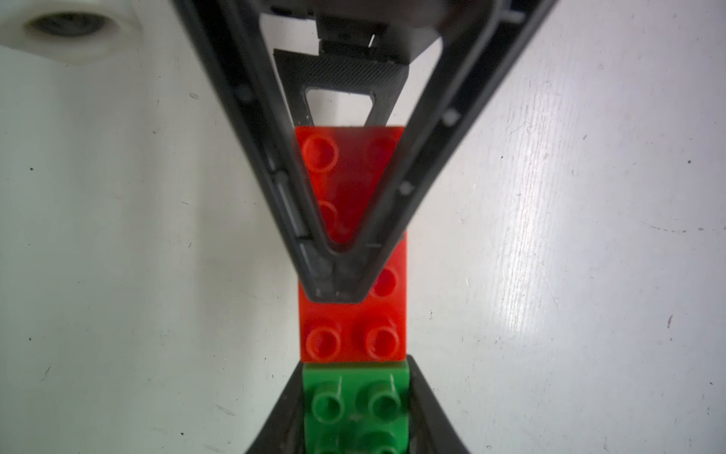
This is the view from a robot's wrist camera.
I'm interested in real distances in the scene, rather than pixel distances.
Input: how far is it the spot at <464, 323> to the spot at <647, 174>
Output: 17.5 centimeters
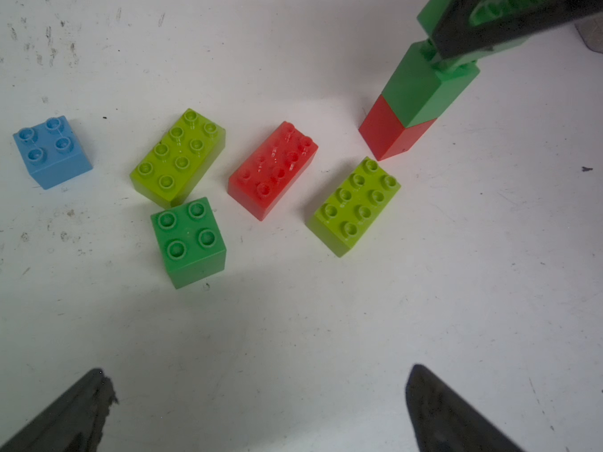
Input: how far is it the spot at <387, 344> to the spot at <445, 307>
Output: 5.0 centimeters
